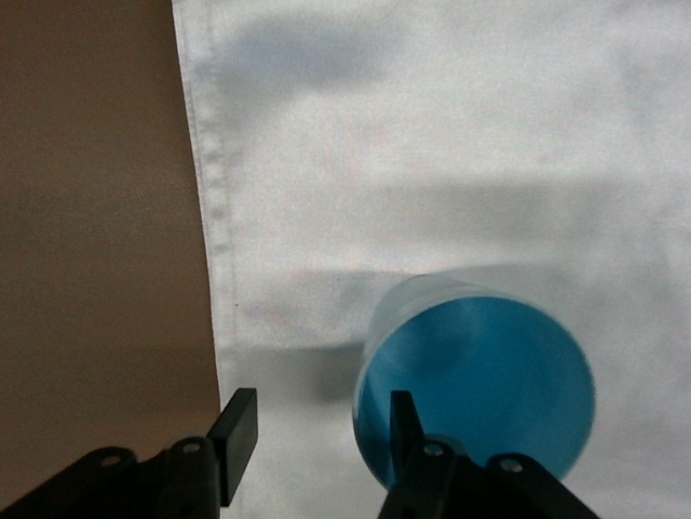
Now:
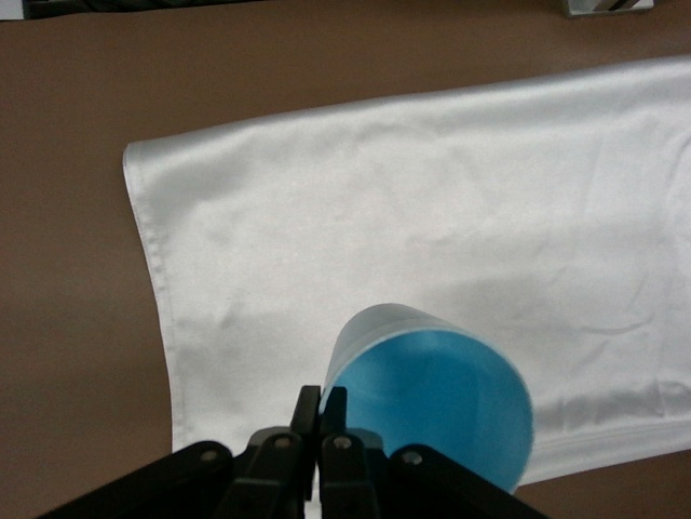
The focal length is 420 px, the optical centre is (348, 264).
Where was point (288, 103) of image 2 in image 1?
out of view
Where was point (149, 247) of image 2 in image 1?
[207, 169]
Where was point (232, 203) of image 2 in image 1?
[366, 106]
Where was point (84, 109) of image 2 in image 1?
out of view
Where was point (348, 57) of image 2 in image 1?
out of view
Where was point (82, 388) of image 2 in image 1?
[71, 401]
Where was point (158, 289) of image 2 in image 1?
[214, 248]
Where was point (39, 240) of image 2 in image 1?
[0, 132]
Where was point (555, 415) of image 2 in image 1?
out of view
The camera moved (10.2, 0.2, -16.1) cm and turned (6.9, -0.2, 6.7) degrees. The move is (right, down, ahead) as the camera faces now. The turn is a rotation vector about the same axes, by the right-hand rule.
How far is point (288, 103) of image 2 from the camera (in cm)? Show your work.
Match in image 1: out of view, so can't triangulate
Depth by eye ≈ 37.4 cm
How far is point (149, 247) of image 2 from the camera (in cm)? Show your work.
Match in image 1: (207, 169)
Lens distortion: small
With the camera's turn undone = (207, 169) rotated by (-6.9, 0.2, -6.7) degrees = (204, 238)
Parallax in x = 204 - 149 = 55 px
Pixels from centre = 204 - 348 = -144 px
Depth = (focal length × move right - pixels from centre × move ahead) / parallax = (420 × 10.2 - (-144) × (-16.1)) / 55 = (4284 - 2318.4) / 55 = 1965.6 / 55 = 35.7 cm
